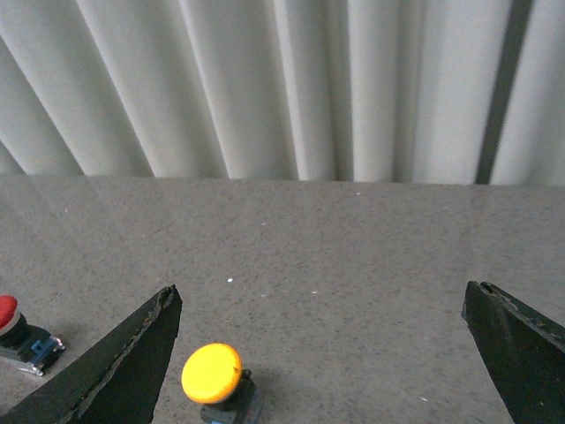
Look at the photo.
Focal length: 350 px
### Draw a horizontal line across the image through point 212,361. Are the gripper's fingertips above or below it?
The gripper's fingertips appear above point 212,361 in the image.

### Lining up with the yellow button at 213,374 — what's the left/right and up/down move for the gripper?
Move 52 millimeters left and 127 millimeters down to align with the yellow button at 213,374.

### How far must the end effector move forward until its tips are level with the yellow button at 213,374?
About 65 millimeters, forward only.

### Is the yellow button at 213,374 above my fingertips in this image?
No.

